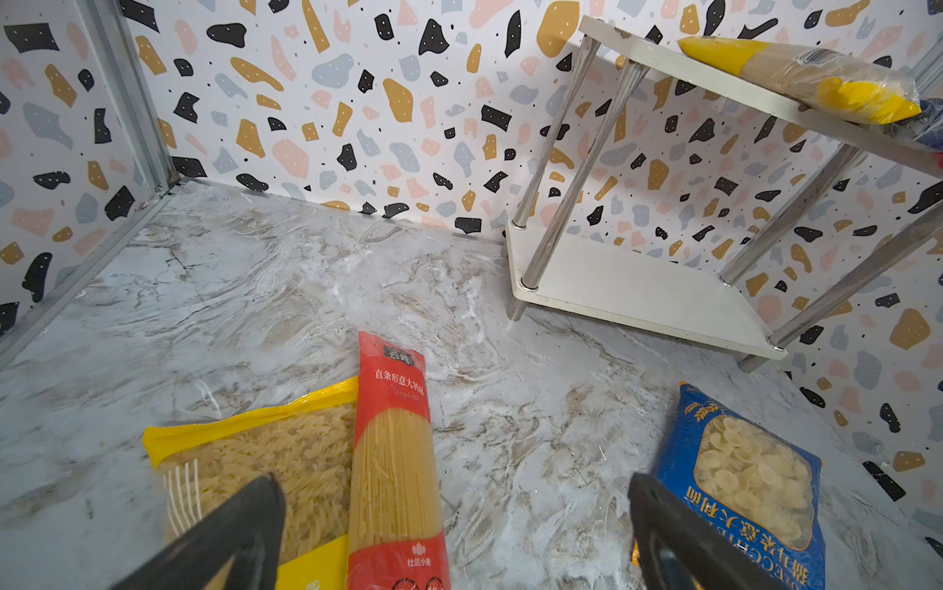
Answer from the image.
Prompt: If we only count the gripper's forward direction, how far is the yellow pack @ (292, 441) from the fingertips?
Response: Approx. 153 mm

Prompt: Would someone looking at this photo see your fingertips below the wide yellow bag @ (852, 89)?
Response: Yes

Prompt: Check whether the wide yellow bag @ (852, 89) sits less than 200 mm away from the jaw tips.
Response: No

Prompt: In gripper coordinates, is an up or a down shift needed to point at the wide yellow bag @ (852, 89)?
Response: Up

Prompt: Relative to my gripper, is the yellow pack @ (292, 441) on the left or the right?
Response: Left

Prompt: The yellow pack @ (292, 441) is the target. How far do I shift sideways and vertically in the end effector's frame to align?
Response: Left: 149 mm / down: 138 mm

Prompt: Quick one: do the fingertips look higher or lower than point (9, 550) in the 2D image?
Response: Higher

